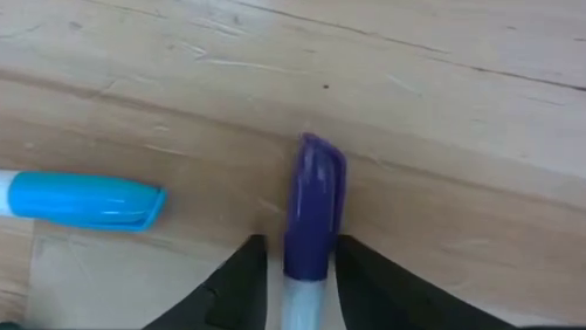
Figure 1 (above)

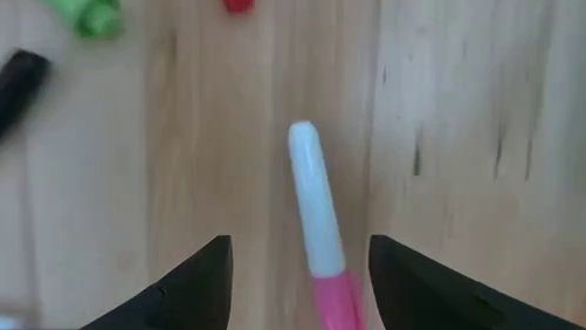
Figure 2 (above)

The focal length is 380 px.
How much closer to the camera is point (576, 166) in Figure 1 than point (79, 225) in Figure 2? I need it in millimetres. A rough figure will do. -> 22
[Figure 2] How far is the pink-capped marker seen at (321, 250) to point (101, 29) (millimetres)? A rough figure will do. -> 99
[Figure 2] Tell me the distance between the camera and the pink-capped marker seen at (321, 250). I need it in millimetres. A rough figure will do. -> 122
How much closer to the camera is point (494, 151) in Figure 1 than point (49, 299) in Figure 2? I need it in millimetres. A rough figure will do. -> 27
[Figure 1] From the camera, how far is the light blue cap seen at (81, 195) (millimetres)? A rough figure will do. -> 92
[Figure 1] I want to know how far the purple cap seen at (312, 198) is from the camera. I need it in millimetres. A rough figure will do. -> 97
